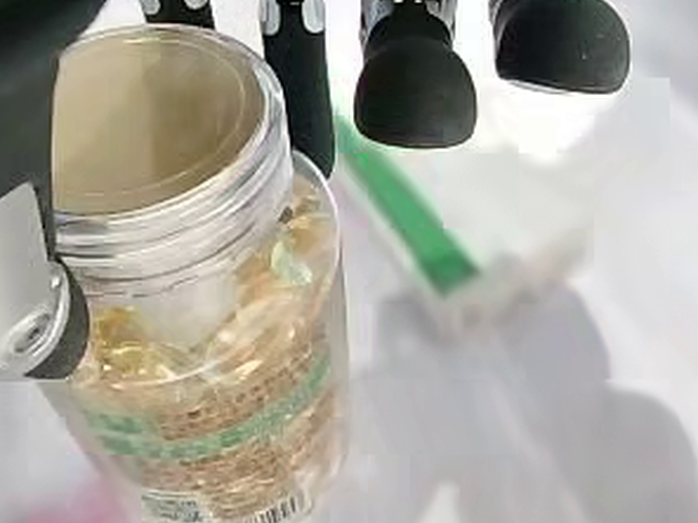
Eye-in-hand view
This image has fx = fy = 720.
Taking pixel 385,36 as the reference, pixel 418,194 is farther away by 24.0 cm.
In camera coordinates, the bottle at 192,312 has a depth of 10.2 cm.
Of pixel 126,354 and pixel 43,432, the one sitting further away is pixel 43,432.
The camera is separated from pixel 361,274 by 34.1 cm.
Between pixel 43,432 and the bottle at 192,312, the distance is 24.9 cm.
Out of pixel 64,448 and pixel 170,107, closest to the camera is pixel 170,107.
